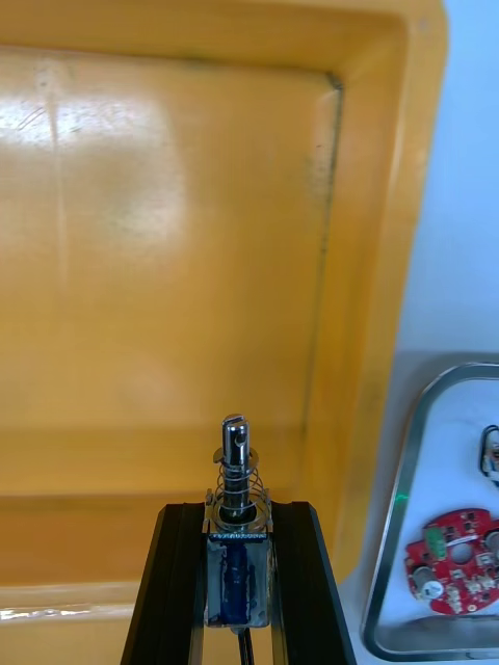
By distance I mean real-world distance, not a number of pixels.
As the crow flies, the spot at pixel (390,434) to the spot at pixel (384,227) is 17.1 centimeters.
The Euclidean distance from the yellow bin seen at (156,261) to the spot at pixel (272,109) measures 10.6 centimeters.
From where the picture was taken, the yellow bin seen at (156,261) is about 23.8 centimeters away.
Of the two, the spot at pixel (423,86) and the spot at pixel (272,109), the farther is the spot at pixel (272,109).
In this photo, of the spot at pixel (384,227) and the spot at pixel (342,69), the more distant one is the spot at pixel (342,69).
